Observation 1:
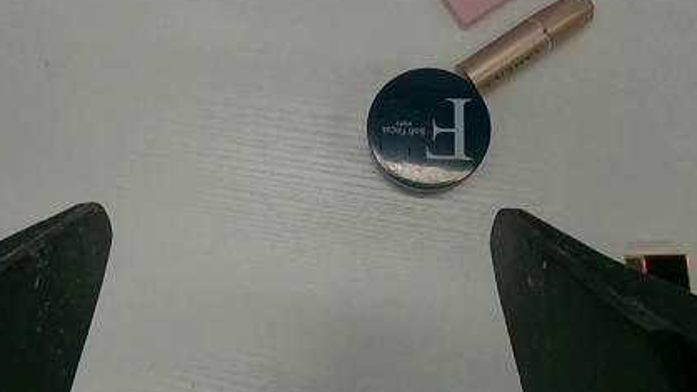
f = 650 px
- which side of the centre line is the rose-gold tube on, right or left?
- right
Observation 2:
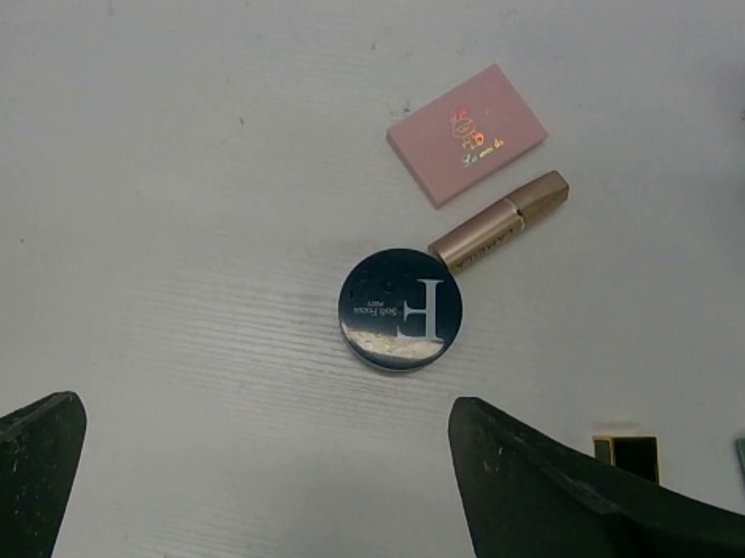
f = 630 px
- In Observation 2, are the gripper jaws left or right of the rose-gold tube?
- left
